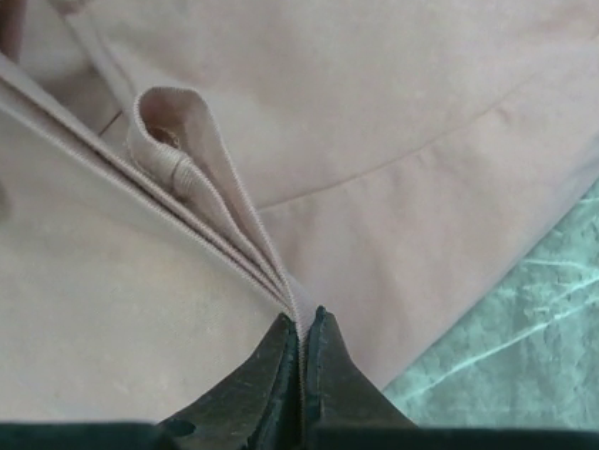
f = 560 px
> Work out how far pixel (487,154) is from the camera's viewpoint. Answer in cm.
~22.1 cm.
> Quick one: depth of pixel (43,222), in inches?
~7.9 in.
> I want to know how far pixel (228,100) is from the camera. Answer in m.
~0.223 m.
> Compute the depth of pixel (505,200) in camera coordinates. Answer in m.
~0.217 m.
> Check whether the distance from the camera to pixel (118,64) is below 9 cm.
No.
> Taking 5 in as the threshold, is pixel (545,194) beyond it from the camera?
Yes.
